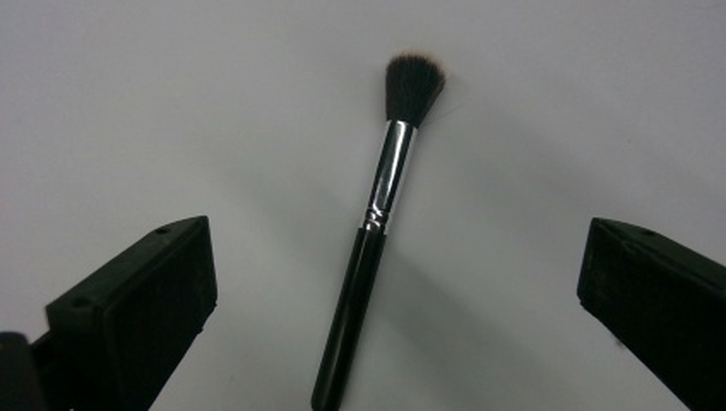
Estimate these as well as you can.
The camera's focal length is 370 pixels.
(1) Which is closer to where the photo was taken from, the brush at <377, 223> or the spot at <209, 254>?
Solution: The spot at <209, 254>, it seems.
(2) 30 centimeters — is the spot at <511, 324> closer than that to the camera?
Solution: Yes.
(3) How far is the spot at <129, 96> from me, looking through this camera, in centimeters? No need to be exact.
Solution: Approximately 17 centimeters.
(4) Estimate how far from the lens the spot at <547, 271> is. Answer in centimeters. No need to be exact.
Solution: Roughly 15 centimeters.
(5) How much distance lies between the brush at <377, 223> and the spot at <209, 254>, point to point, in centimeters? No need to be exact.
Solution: Looks like 7 centimeters.
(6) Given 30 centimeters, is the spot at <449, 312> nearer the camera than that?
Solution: Yes.
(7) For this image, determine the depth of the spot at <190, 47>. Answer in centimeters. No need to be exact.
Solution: 17 centimeters or so.
